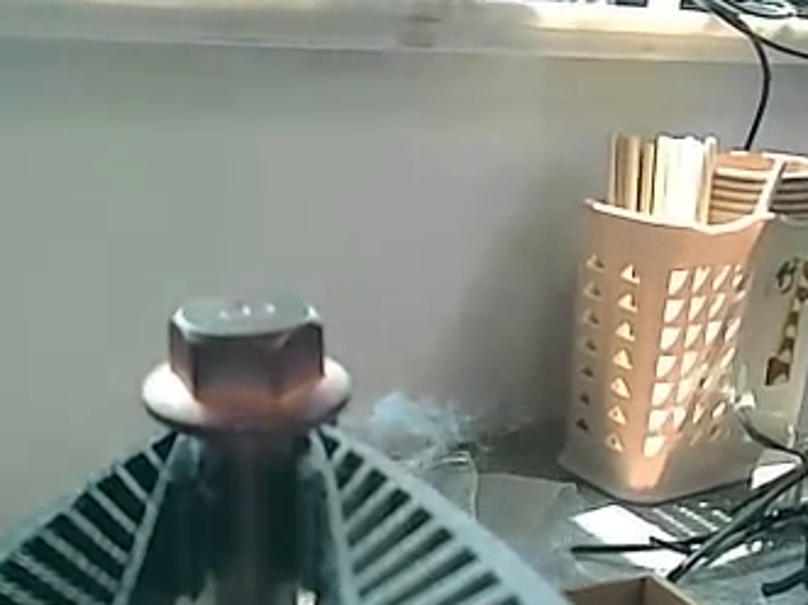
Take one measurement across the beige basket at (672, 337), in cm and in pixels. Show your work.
True size ≈ 16.5 cm
Opposite edges: (685, 494), (710, 224)
Apparent size = √((710 - 685)² + (494 - 224)²) = 271 px
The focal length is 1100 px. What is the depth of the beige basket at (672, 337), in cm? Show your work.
Distance from the camera = focal length × true size / apparent size = 1100 × 16.5 / 271 = 67.0 cm
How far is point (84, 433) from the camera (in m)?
0.558
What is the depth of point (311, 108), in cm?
59.5
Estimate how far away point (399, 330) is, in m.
0.661
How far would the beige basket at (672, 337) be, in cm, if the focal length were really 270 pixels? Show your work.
Distance from the camera = focal length × true size / apparent size = 270 × 16.5 / 271 = 16.4 cm
